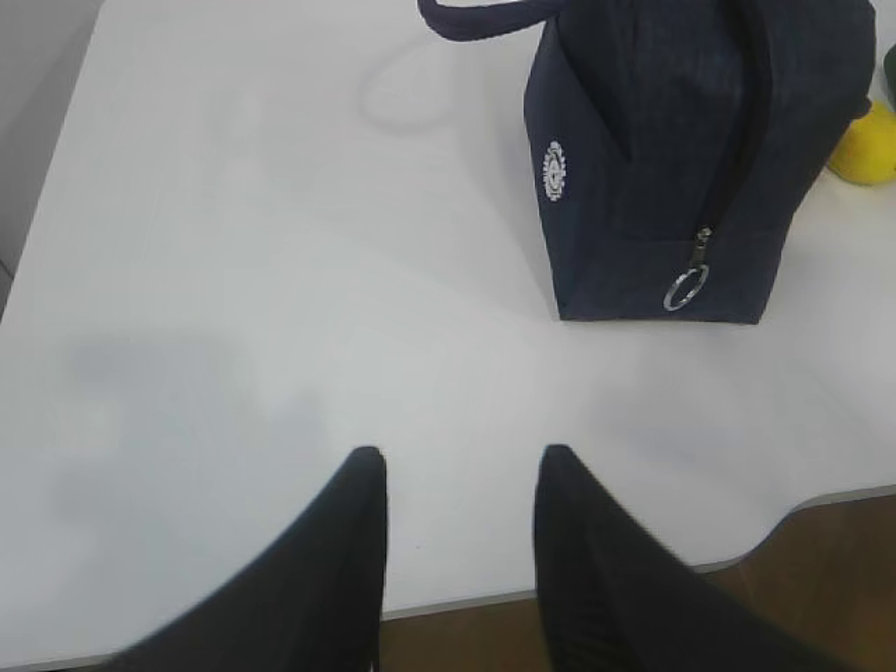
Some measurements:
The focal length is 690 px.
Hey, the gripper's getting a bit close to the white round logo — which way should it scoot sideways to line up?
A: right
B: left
A
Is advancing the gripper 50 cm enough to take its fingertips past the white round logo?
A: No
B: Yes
B
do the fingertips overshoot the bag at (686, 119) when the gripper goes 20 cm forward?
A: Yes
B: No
B
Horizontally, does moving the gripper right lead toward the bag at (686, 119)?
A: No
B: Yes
B
